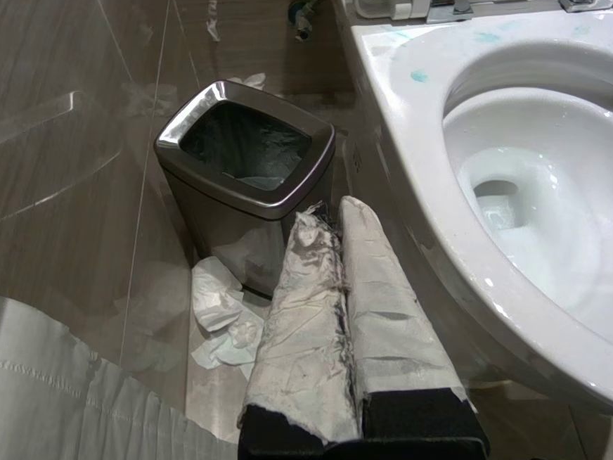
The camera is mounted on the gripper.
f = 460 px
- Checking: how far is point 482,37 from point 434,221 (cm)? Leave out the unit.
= 25.8
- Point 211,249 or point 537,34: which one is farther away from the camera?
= point 211,249
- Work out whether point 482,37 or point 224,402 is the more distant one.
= point 224,402
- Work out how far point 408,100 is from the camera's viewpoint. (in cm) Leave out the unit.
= 49.9
